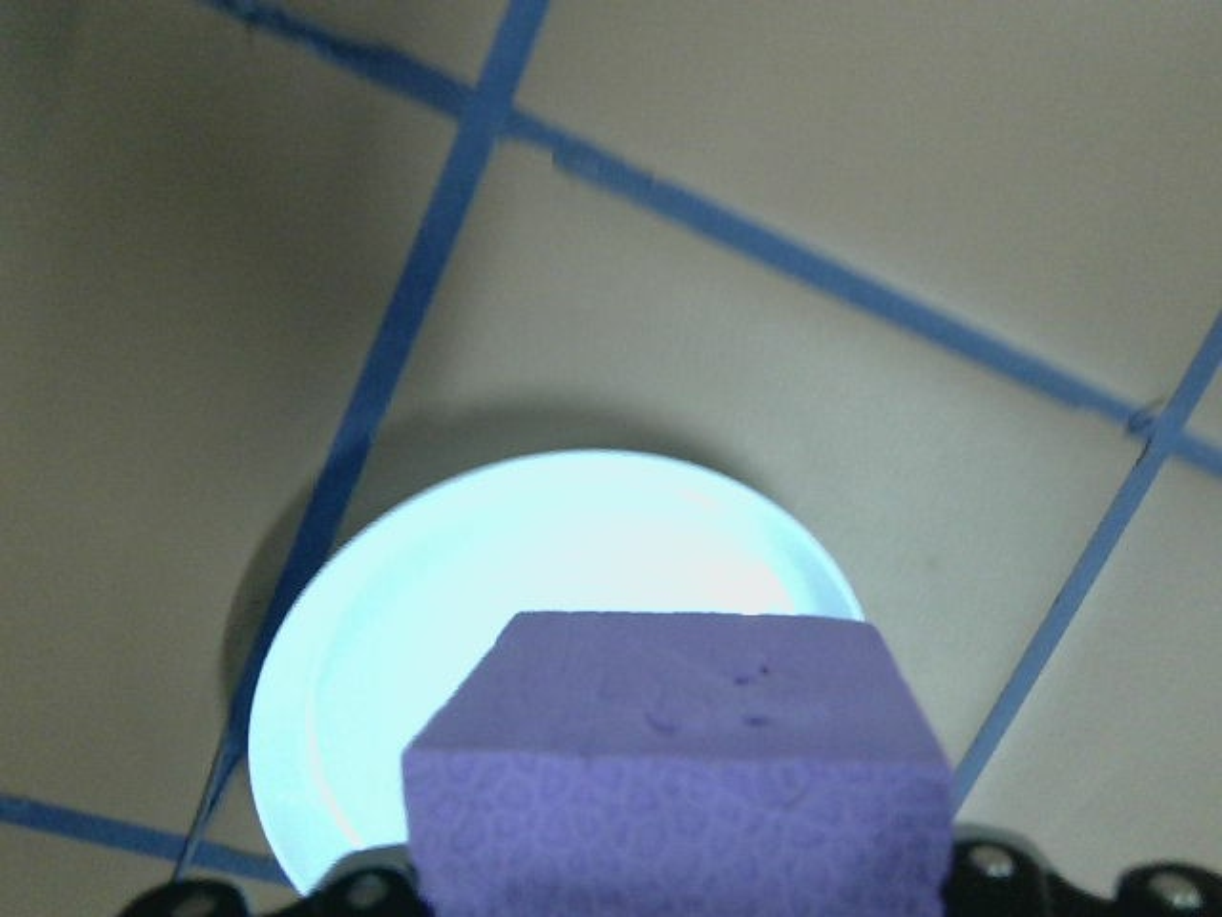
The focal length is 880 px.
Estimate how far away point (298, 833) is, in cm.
28.4
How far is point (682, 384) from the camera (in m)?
0.276
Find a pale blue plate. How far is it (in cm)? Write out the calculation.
Location: (442, 633)
Endpoints: (248, 746), (762, 497)
Size in pixels = sqrt((762 - 248)^2 + (746 - 497)^2) = 571 px
Real size ≈ 17.6 cm
Depth = focal length * real size / size in pixels = 880 * 17.6 / 571 = 27.1 cm
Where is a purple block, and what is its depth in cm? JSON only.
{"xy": [678, 774], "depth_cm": 10.7}
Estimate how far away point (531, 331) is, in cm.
26.1
